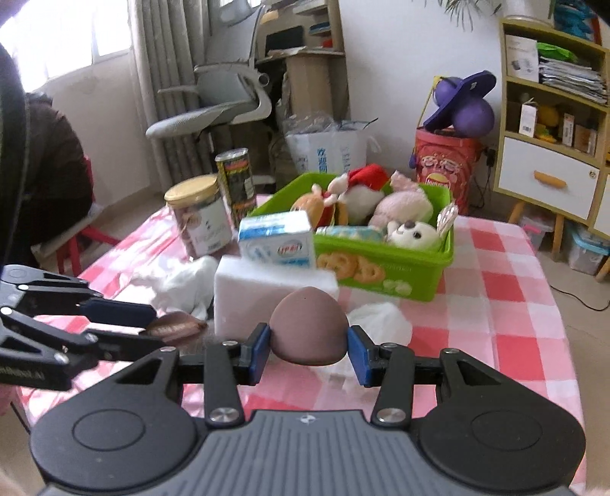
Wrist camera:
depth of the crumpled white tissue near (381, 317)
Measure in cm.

Looks like 22.9 cm.

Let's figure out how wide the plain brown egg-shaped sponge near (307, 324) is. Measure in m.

0.037 m or so.

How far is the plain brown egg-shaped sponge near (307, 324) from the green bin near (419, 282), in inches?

roughly 7.5 in

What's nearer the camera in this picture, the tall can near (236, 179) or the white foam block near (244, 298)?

the white foam block

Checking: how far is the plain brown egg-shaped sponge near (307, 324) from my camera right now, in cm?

The plain brown egg-shaped sponge near (307, 324) sits about 13.1 cm away.

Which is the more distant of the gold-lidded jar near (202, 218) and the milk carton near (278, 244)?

That's the gold-lidded jar.

